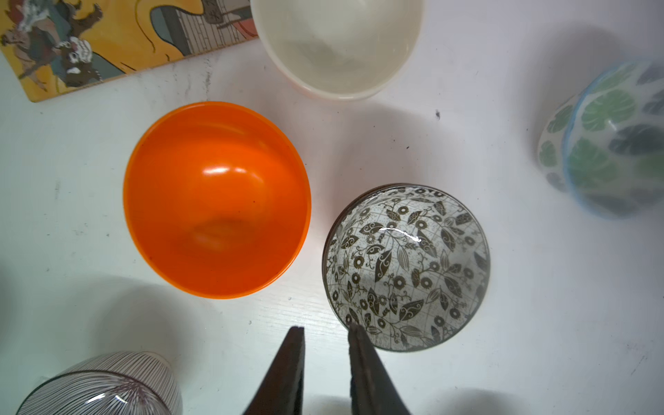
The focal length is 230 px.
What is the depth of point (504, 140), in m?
0.238
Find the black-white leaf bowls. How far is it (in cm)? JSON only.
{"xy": [406, 265], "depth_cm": 21.2}
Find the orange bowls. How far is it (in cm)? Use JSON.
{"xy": [215, 201], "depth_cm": 18.8}
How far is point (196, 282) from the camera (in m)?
0.152
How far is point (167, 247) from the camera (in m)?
0.156
